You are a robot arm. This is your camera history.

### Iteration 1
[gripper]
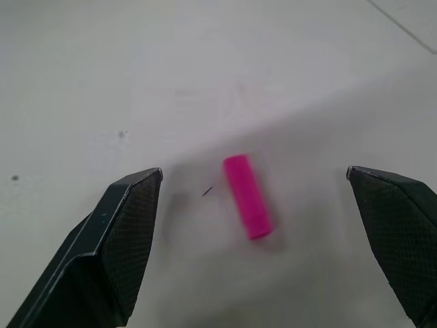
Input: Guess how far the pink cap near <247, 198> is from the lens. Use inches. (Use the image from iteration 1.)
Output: 4.3 in
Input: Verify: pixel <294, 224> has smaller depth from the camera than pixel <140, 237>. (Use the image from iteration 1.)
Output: No

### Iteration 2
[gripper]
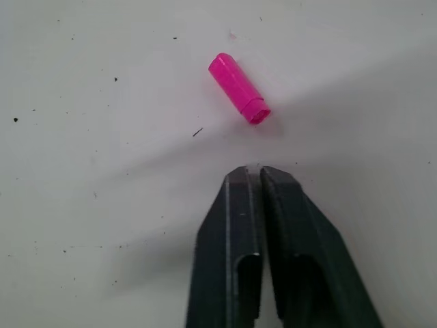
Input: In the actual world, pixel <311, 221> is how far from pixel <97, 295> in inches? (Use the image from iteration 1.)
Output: 3.2 in
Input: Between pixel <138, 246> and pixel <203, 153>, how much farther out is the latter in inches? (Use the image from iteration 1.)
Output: 1.9 in
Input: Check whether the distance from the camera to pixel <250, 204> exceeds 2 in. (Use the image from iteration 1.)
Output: Yes
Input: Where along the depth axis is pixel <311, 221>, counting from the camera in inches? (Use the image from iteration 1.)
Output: 4.2 in
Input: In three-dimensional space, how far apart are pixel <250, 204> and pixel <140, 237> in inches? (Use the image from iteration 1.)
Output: 1.8 in
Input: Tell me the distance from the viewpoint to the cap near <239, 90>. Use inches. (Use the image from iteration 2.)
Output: 4.1 in
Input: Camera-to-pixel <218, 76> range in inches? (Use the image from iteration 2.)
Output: 4.3 in
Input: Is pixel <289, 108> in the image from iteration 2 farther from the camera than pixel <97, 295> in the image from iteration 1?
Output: Yes
